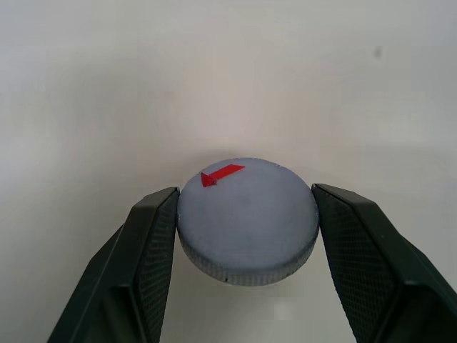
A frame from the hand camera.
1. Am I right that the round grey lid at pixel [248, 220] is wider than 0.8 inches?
yes
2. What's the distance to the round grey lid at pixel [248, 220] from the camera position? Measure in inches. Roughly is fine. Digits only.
3
